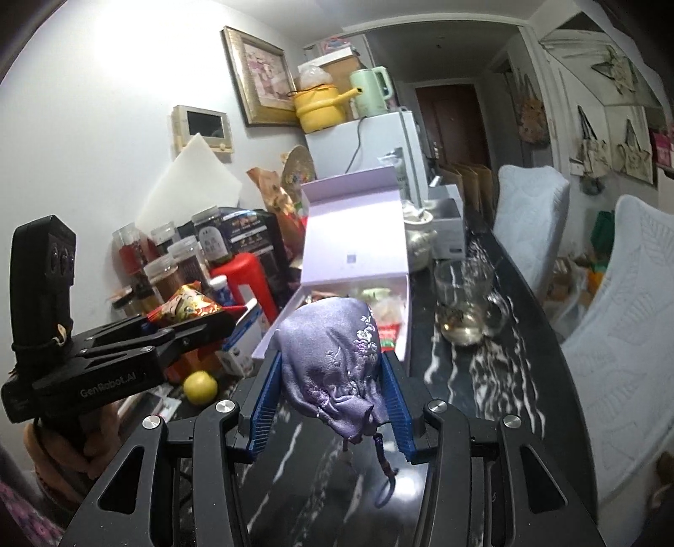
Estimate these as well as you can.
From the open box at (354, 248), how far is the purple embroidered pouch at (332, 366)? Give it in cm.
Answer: 44.4 cm
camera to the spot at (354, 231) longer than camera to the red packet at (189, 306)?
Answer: Yes
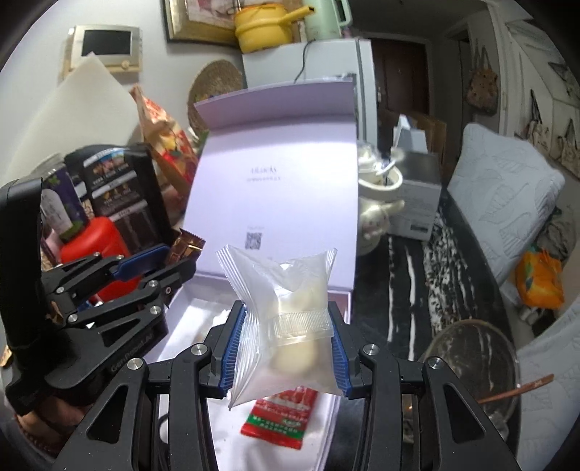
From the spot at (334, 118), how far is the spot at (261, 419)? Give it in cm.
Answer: 35.3 cm
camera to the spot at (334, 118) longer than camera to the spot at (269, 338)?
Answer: Yes
